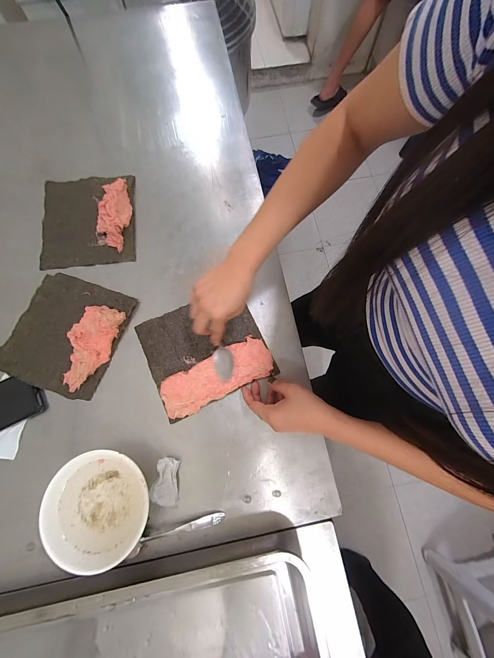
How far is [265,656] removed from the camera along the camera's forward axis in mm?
349

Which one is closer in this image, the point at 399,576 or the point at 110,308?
the point at 110,308

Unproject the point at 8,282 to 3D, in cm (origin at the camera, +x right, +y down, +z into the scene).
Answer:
(-44.3, -8.3, 48.5)

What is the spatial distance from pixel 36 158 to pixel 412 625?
5.043 ft

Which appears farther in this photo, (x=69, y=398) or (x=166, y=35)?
(x=166, y=35)

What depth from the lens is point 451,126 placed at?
0.153 meters

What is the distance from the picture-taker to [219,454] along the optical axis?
1.344ft

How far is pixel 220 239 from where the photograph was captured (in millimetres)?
515

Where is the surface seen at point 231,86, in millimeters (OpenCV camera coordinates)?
(-37, -576, 635)

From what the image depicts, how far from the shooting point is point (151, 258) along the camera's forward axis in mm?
503

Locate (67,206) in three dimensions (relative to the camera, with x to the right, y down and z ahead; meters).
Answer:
(-0.364, -0.247, 0.534)

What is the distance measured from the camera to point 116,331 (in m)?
0.459

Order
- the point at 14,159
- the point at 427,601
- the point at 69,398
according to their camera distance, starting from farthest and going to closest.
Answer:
the point at 427,601 → the point at 14,159 → the point at 69,398

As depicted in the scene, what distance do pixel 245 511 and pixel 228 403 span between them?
16.2 centimetres

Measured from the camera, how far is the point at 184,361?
0.451 m

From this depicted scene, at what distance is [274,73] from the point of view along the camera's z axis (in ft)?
5.468

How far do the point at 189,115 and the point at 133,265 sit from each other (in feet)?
1.275

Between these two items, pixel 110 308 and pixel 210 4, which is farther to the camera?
pixel 210 4

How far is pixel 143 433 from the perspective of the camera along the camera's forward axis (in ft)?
1.371

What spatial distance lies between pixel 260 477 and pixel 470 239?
0.396m

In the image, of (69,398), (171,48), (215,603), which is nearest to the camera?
(215,603)

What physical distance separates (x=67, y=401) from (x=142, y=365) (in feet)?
0.446

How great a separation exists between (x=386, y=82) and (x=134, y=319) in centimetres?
45.6
